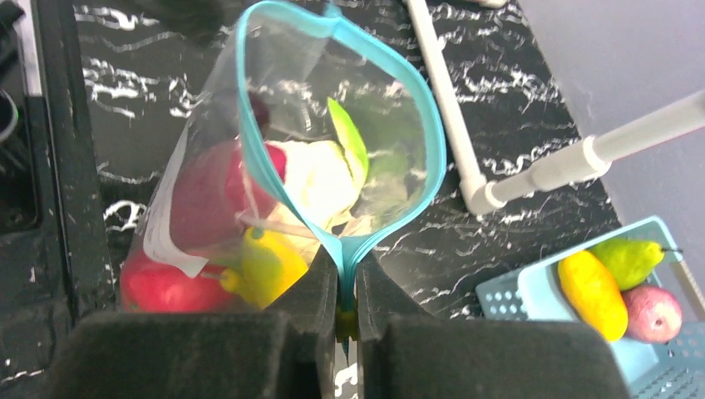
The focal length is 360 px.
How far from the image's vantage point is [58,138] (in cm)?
32.4

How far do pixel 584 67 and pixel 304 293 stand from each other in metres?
0.696

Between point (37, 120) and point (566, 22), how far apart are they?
75.5cm

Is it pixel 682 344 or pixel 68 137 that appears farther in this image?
pixel 682 344

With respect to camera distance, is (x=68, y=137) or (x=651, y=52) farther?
(x=651, y=52)

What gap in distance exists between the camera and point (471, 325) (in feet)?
0.107

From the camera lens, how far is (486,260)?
0.458 m

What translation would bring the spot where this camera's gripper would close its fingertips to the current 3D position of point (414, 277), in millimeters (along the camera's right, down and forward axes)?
(72, 65, 263)

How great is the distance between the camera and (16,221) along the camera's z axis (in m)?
0.293

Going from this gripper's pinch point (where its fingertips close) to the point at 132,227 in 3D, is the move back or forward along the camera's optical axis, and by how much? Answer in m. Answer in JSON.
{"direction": "forward", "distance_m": 0.172}

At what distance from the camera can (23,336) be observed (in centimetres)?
27.3

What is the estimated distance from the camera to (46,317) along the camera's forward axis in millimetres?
281

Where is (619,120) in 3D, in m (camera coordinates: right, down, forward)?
(0.426, -0.133, 0.570)

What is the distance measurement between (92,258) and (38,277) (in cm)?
3.8

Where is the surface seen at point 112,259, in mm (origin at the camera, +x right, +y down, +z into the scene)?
(-208, 49, 309)

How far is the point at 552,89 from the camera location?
633mm

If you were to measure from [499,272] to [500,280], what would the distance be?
0.224 ft

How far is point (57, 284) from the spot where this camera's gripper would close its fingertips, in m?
0.283

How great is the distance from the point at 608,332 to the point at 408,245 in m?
0.279

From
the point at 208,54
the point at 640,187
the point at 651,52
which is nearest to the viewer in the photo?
the point at 208,54

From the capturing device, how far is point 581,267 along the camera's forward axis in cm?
45.4

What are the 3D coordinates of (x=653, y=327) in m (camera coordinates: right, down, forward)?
(0.388, 0.161, 0.460)

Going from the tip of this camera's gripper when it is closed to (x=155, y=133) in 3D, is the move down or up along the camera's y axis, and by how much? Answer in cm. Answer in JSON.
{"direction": "up", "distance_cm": 8.8}

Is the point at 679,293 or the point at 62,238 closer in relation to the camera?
the point at 62,238

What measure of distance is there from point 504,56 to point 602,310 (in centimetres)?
42.0

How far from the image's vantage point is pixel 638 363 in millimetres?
491

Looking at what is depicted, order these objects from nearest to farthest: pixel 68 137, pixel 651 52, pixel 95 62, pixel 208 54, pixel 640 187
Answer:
1. pixel 68 137
2. pixel 95 62
3. pixel 208 54
4. pixel 651 52
5. pixel 640 187
